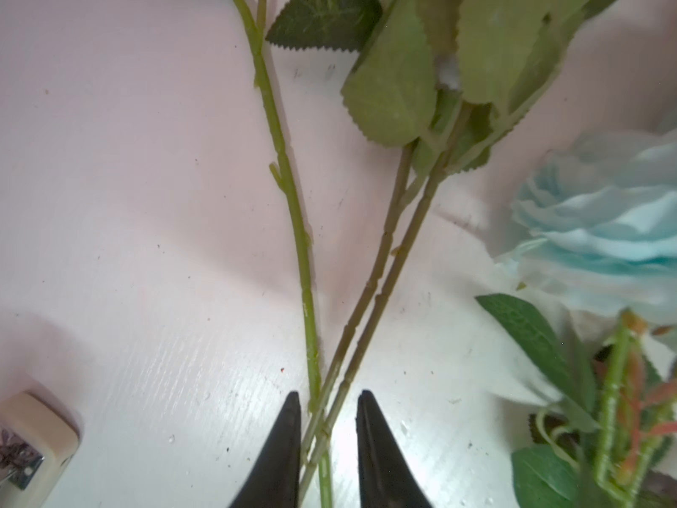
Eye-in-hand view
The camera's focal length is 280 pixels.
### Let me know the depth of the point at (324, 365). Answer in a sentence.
Seen from the camera, the point at (324, 365) lies at a depth of 13.0 centimeters.

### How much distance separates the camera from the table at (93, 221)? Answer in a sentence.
Looking through the camera, the table at (93, 221) is about 12.5 centimeters away.

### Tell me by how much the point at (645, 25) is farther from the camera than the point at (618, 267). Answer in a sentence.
Along the optical axis, the point at (645, 25) is offset behind the point at (618, 267) by 2.9 centimeters.

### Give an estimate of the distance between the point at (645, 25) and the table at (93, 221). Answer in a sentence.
The segment joining the point at (645, 25) and the table at (93, 221) has a length of 24.2 centimeters.

